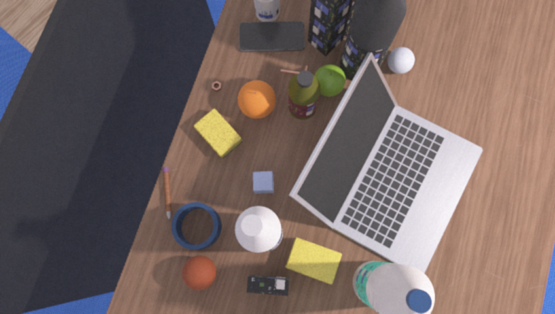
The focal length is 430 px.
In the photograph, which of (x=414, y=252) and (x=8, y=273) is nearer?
(x=414, y=252)

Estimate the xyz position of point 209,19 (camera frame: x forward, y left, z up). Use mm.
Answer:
(1732, 274, 558)

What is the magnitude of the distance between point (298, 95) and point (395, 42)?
1.014 feet

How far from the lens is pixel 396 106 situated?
92.7cm

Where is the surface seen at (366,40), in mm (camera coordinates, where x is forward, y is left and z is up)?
(774, -160, 210)

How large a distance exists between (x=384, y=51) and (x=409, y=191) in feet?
0.96

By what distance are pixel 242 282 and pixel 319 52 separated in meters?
0.53

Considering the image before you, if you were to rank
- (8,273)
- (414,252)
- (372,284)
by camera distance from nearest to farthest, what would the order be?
1. (372,284)
2. (414,252)
3. (8,273)

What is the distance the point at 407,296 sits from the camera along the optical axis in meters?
0.57

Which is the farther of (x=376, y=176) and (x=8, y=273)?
(x=8, y=273)

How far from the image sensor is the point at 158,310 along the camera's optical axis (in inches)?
34.06

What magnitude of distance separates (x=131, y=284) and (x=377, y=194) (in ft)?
1.77

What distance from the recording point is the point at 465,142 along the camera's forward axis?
0.91 metres

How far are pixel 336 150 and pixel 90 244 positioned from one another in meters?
0.90

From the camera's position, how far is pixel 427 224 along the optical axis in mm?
874

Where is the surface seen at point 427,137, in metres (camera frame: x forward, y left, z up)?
(0.911, -0.320, 0.043)

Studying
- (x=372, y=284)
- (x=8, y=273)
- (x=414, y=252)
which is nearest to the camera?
(x=372, y=284)

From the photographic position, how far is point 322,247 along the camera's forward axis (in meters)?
0.84

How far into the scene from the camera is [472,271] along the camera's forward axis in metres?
0.86

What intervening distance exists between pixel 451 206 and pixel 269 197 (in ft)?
1.23

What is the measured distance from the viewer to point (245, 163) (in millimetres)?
924

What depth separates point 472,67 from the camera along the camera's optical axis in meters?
0.95
